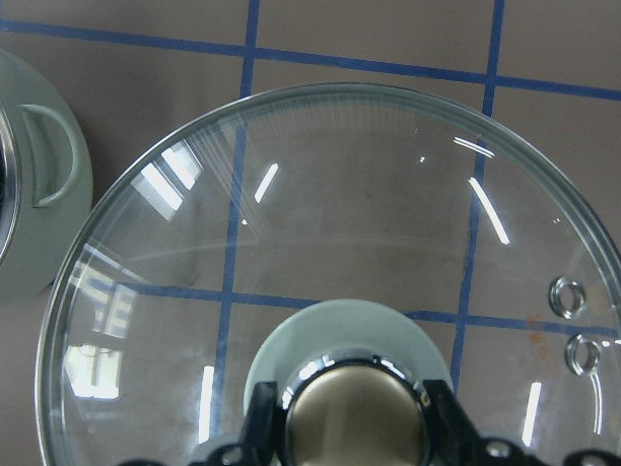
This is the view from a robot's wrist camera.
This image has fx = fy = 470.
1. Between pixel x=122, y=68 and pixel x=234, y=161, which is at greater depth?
Pixel x=122, y=68.
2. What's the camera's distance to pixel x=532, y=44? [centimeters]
45.0 cm.
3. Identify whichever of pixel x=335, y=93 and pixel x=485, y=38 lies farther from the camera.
Pixel x=485, y=38.
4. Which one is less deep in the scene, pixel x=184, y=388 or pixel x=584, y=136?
Pixel x=184, y=388.
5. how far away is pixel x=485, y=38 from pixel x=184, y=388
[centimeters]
41.3 cm.
